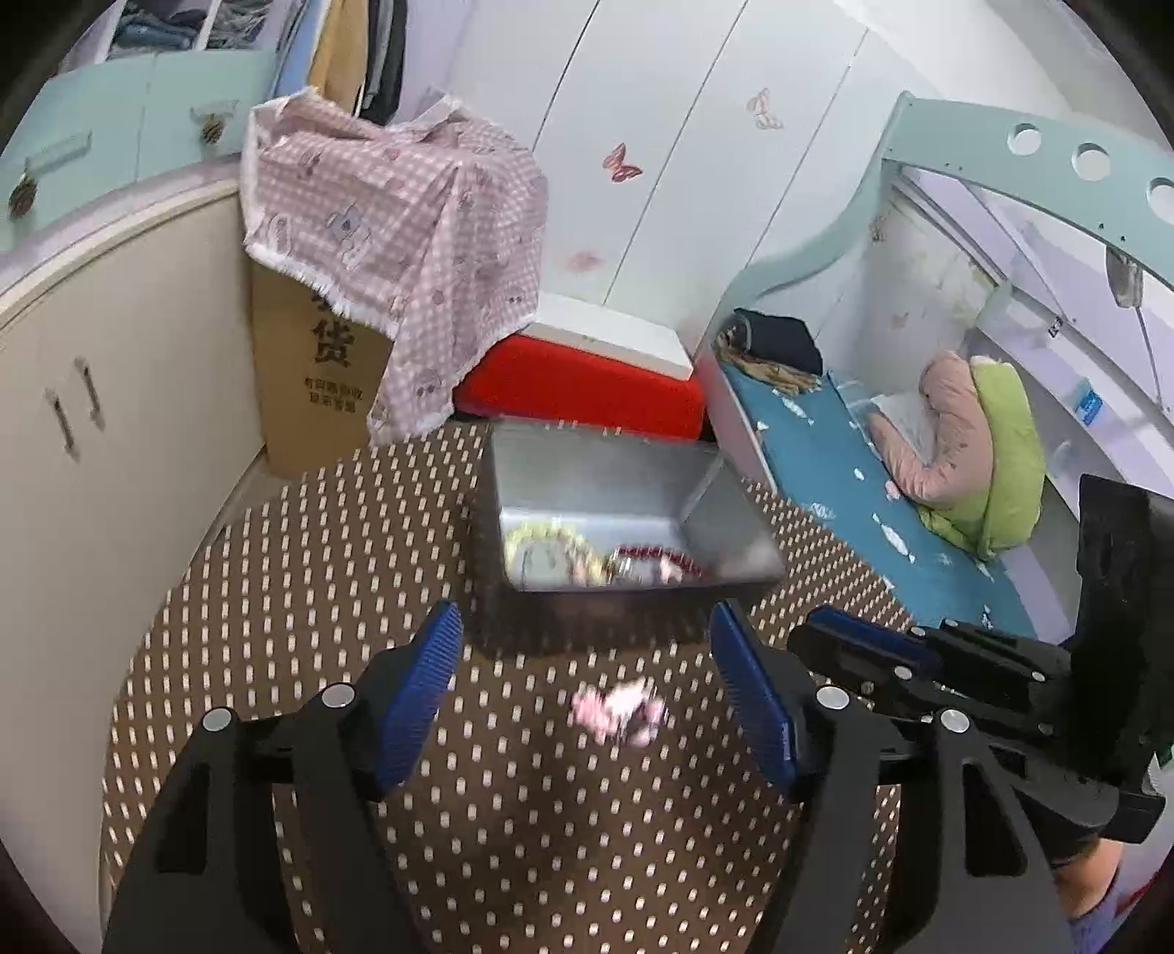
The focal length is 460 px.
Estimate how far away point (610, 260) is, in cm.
137.7
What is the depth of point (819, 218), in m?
1.211
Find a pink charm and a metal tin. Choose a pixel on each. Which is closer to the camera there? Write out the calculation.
Pink charm: at (617, 712), depth ~ 19.4 cm
Metal tin: at (610, 470), depth ~ 25.9 cm
Depths: 19.4 < 25.9
Closer: pink charm
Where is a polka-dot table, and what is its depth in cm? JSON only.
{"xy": [280, 585], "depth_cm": 18.5}
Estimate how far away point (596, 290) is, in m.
1.452
